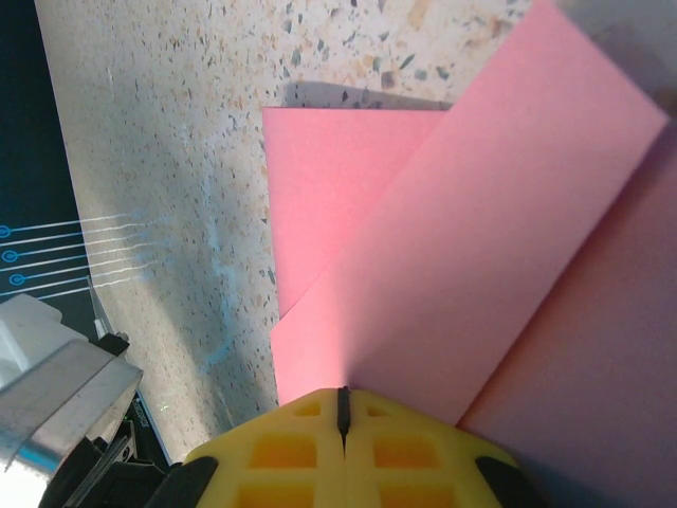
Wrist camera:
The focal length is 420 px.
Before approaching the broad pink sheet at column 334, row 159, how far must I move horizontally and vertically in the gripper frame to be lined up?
left by 0.3 cm, up by 5.3 cm

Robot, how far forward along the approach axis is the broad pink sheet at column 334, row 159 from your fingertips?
around 1.8 cm

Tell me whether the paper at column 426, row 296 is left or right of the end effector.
right

